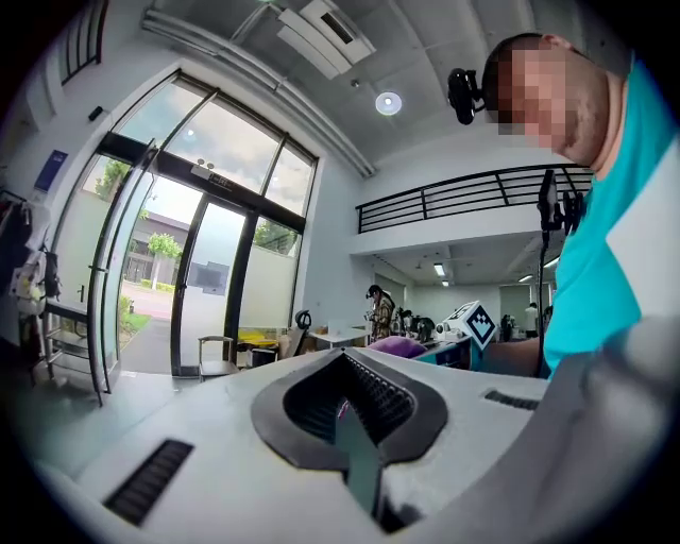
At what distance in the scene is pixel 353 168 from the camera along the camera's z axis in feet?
12.423

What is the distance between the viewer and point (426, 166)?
291.9 cm

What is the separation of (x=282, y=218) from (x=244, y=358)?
229.8 cm

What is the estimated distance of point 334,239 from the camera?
10.592 ft

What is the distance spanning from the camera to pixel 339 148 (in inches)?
128.90

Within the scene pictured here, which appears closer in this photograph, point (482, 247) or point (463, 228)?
point (463, 228)

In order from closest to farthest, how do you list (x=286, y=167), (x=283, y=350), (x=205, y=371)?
(x=205, y=371) → (x=283, y=350) → (x=286, y=167)

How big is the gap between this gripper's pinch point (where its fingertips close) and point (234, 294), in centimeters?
239.0

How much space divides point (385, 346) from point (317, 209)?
3.035 metres

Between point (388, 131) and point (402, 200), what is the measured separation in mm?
2237

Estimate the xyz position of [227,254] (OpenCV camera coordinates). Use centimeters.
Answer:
(-158.8, -19.6, 197.5)

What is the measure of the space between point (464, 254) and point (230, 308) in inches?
180.98

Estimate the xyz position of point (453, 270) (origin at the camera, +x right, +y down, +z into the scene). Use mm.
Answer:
(3472, 63, 4381)

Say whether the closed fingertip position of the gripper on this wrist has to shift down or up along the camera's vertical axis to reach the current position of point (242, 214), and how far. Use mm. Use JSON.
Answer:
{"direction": "up", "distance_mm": 882}

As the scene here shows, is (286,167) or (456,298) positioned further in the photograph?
(456,298)

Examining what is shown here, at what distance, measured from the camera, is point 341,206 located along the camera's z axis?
11.362 ft

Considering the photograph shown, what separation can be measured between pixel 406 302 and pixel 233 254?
20.362 ft

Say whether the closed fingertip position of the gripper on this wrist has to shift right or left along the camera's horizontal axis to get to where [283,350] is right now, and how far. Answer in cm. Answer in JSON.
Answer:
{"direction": "left", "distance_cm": 80.1}

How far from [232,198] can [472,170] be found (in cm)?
421.0

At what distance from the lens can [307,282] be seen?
267.7 cm

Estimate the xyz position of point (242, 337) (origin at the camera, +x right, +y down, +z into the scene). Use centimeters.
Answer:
(-145.9, 102.7, 205.6)

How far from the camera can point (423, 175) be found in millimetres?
2929

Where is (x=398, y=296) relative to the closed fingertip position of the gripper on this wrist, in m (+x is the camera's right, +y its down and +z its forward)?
(2.244, 1.061, 5.872)

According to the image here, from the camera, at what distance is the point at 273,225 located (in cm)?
258.0

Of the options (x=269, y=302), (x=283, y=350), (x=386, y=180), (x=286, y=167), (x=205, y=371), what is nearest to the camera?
(x=205, y=371)

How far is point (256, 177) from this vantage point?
234.6cm

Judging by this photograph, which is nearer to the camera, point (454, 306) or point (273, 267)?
point (273, 267)
